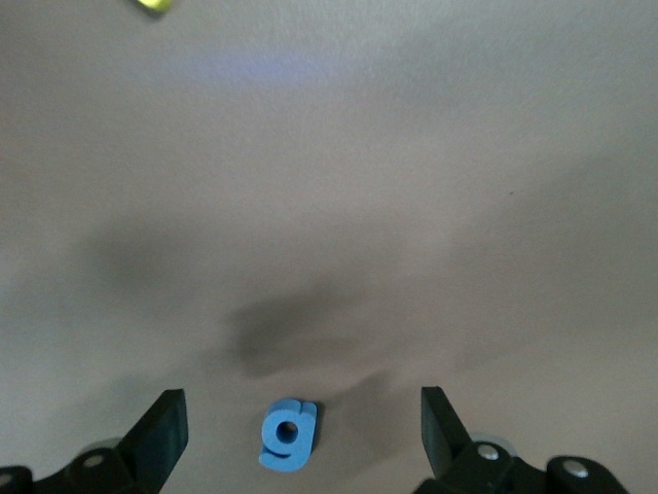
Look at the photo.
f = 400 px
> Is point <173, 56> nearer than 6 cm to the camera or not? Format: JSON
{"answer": false}
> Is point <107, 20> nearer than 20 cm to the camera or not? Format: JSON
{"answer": true}
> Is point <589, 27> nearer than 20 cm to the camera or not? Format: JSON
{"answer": true}
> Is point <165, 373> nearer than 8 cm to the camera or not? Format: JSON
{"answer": false}
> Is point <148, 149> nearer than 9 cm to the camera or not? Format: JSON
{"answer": false}
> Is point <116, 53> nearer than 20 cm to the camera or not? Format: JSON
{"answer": true}
